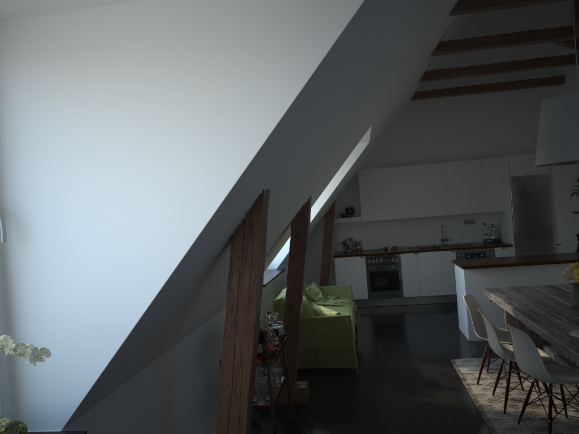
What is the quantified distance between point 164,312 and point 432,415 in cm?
276

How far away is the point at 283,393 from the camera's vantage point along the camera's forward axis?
4540 mm

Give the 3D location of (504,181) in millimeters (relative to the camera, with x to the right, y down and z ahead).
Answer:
(3592, -591, 8393)

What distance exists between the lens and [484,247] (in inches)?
324

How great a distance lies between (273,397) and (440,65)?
7.27 metres

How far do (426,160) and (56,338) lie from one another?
7.98 metres

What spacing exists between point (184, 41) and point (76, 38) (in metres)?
0.44

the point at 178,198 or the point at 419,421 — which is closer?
the point at 178,198

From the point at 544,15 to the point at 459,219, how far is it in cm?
360

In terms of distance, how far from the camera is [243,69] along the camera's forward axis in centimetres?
185

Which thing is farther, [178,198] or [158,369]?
[158,369]

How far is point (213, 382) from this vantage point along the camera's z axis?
3889 mm

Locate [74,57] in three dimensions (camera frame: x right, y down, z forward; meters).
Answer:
(-0.83, -0.62, 1.94)

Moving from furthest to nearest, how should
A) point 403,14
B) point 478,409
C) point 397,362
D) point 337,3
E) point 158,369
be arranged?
point 397,362
point 478,409
point 158,369
point 403,14
point 337,3

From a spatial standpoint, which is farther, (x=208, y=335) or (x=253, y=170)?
(x=208, y=335)

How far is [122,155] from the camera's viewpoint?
6.30 feet

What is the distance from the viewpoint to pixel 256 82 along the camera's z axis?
1840mm

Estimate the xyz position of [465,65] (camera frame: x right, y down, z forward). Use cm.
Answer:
(313, -269, 891)

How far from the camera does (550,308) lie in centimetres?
408

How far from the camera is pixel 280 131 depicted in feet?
6.39

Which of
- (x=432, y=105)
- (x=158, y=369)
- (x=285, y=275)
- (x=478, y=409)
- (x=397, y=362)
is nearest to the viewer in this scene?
(x=158, y=369)

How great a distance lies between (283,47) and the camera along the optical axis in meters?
1.82

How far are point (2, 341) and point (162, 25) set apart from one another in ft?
4.08
